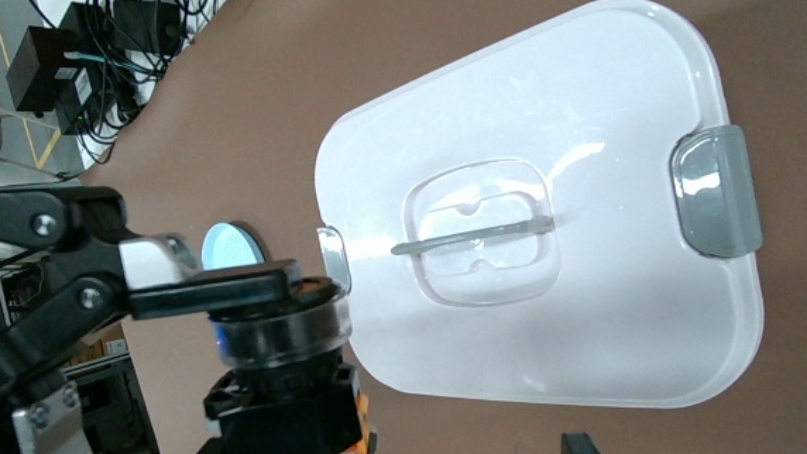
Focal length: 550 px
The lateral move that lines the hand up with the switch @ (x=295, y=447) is 29 millimeters to the left.
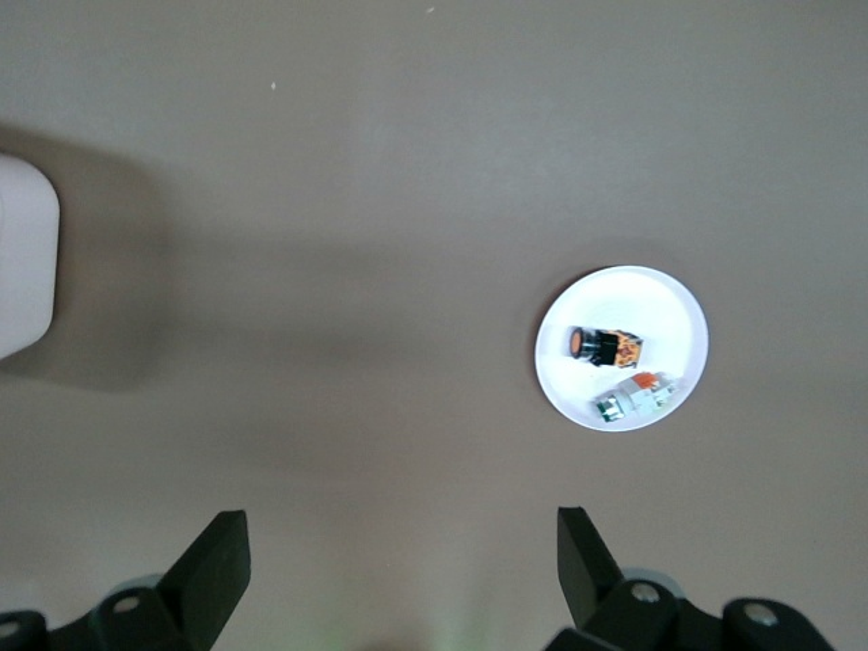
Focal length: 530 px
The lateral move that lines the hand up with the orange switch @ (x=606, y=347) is 191 millimeters to the right.
